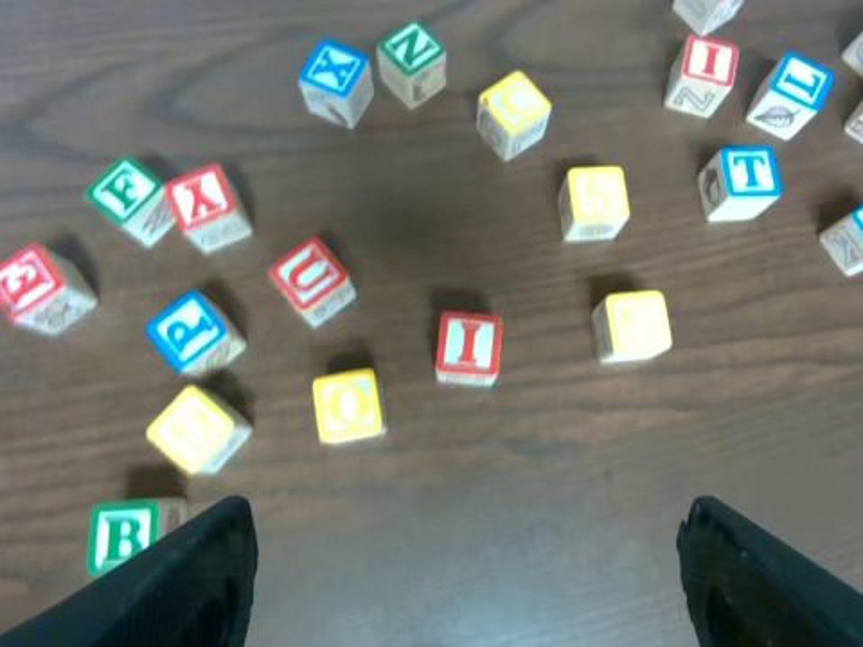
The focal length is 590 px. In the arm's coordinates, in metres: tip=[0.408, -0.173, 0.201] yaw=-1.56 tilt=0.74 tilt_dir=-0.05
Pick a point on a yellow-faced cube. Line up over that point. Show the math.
Yellow-faced cube: pixel (346, 394)
Going straight down, the gripper lands at: (437, 505)
Offset right in the picture ≈ -0.044 m
Offset up in the picture ≈ 0.050 m
Picture right, in the arm's axes = (cos(yaw), sin(yaw)) = (cos(-1.56), sin(-1.56)) = (0.011, -1.000)
Picture up, in the arm's axes = (-sin(yaw), cos(yaw)) = (1.000, 0.011)
Move = offset right · picture right + offset up · picture up = -0.044 · (0.011, -1.000) + 0.050 · (1.000, 0.011) = (0.050, 0.045) m
New position = tip + move = (0.408, -0.173) + (0.050, 0.045) = (0.458, -0.128) m
Length of the move = √(0.050² + 0.045²) = 0.067 m
Already lined up (within 0.02 m)? 0.067 ≥ 0.02, so no
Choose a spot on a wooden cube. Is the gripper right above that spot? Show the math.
Wooden cube: pixel (38, 288)
Going straight down, the gripper lands at: (437, 505)
Offset right in the picture ≈ -0.199 m
Offset up in the picture ≈ 0.100 m
Picture right, in the arm's axes = (cos(yaw), sin(yaw)) = (cos(-1.56), sin(-1.56)) = (0.011, -1.000)
Picture up, in the arm's axes = (-sin(yaw), cos(yaw)) = (1.000, 0.011)
Move = offset right · picture right + offset up · picture up = -0.199 · (0.011, -1.000) + 0.100 · (1.000, 0.011) = (0.098, 0.200) m
New position = tip + move = (0.408, -0.173) + (0.098, 0.200) = (0.506, 0.027) m
Length of the move = √(0.098² + 0.200²) = 0.223 m
Lined up (within 0.02 m)? 0.223 ≥ 0.02, so no
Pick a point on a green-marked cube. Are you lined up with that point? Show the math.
Green-marked cube: pixel (410, 53)
Going straight down, the gripper lands at: (437, 505)
Offset right in the picture ≈ -0.021 m
Offset up in the picture ≈ 0.242 m
Picture right, in the arm's axes = (cos(yaw), sin(yaw)) = (cos(-1.56), sin(-1.56)) = (0.011, -1.000)
Picture up, in the arm's axes = (-sin(yaw), cos(yaw)) = (1.000, 0.011)
Move = offset right · picture right + offset up · picture up = -0.021 · (0.011, -1.000) + 0.242 · (1.000, 0.011) = (0.242, 0.024) m
New position = tip + move = (0.408, -0.173) + (0.242, 0.024) = (0.650, -0.149) m
Length of the move = √(0.242² + 0.024²) = 0.243 m
Lined up (within 0.02 m)? 0.243 ≥ 0.02, so no
